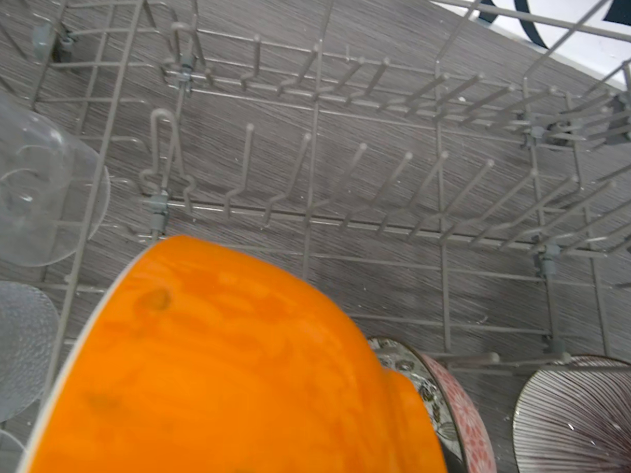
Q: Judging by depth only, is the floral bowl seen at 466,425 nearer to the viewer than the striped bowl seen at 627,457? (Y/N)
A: Y
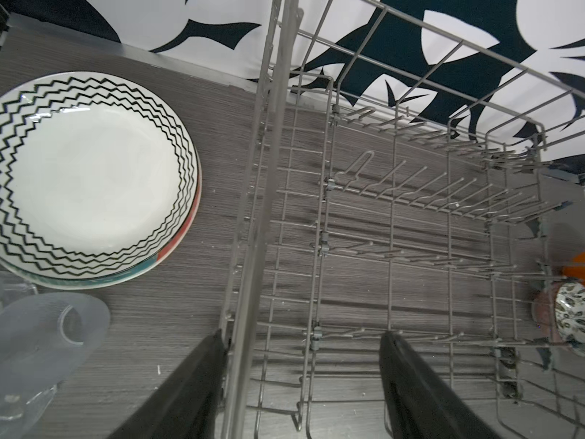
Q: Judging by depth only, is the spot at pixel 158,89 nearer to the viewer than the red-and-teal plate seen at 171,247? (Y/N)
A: N
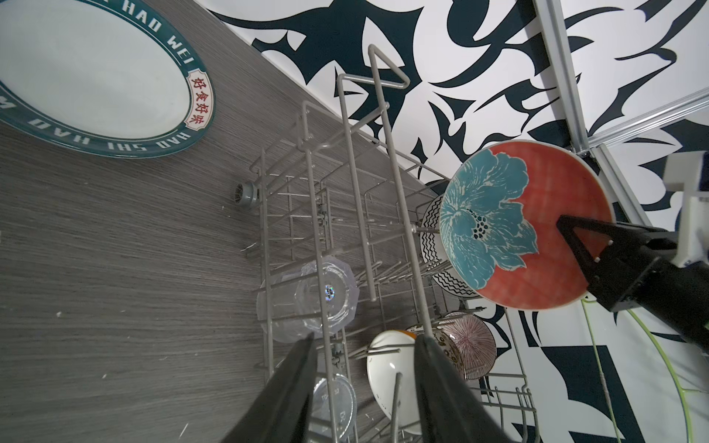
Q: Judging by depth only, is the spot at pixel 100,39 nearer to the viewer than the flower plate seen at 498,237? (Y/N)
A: Y
